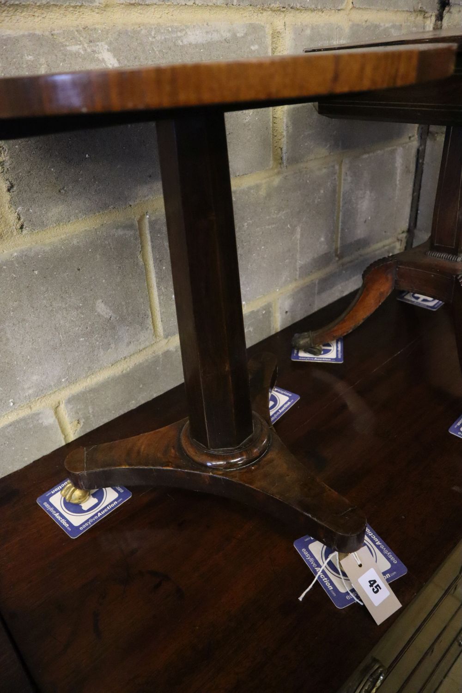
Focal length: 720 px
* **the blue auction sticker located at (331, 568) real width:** 9 cm
